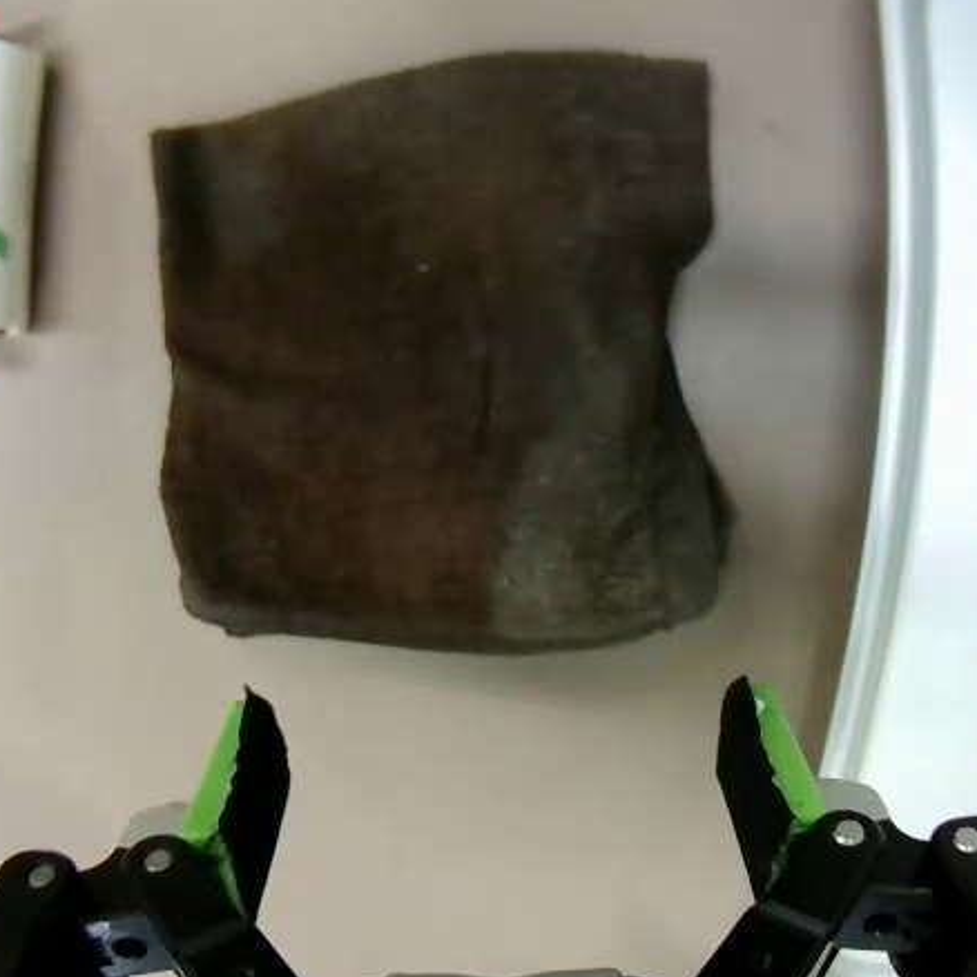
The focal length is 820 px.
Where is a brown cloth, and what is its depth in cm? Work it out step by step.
Pixel: (436, 449)
Edges: (423, 67), (452, 649)
Span in pixels = √((452 - 423)² + (649 - 67)²) = 583 px
Actual span ≈ 16.4 cm
Distance from the camera = focal length × actual span / span in pixels = 820 × 16.4 / 583 = 23.1 cm
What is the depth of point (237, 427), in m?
0.240
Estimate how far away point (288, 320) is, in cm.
23.1
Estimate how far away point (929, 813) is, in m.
0.202
